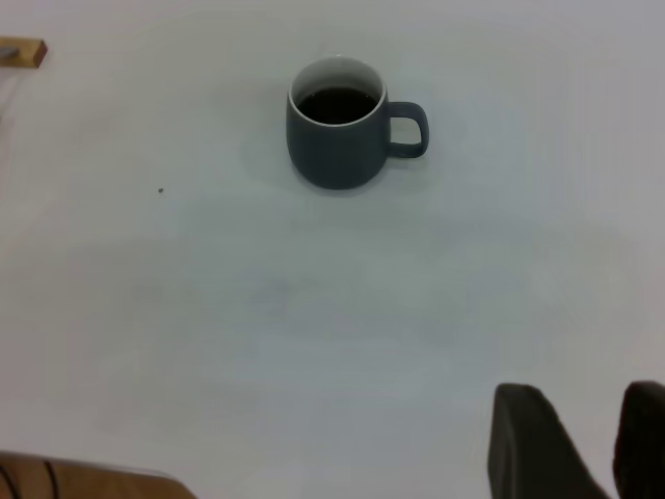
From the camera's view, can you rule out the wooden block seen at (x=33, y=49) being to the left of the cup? no
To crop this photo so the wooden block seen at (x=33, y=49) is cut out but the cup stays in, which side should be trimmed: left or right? left
